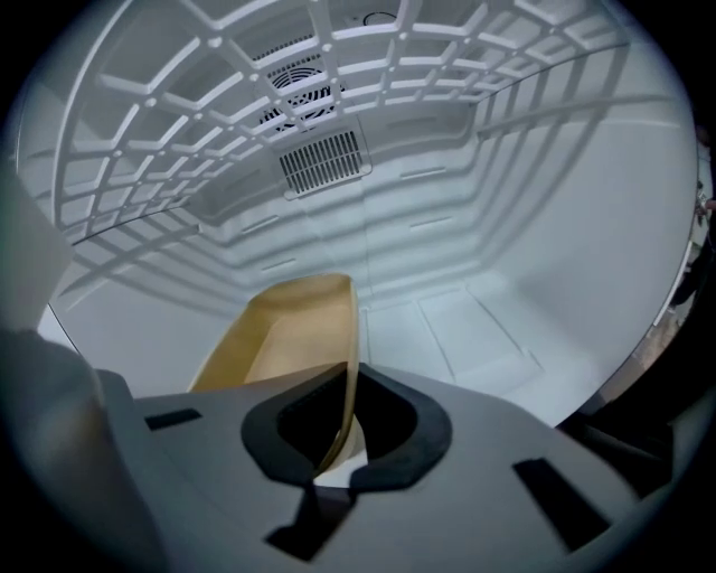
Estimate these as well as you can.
nearer the camera, pixel (355, 135) or pixel (290, 219): Pixel (355, 135)
range to pixel (416, 354): 5.5 inches
pixel (355, 135) to pixel (503, 307) straight line: 9.6 inches
